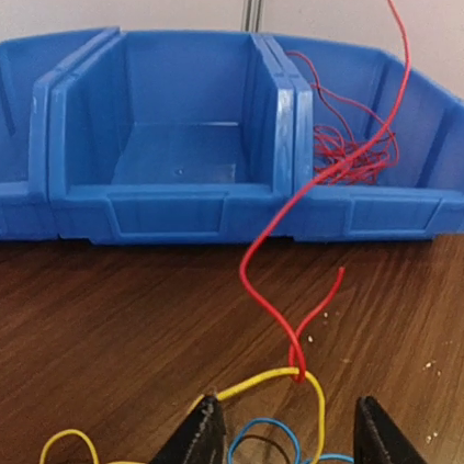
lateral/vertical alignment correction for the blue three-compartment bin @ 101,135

left by 0.152m, then up by 0.040m

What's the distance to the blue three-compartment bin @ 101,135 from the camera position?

about 0.270m

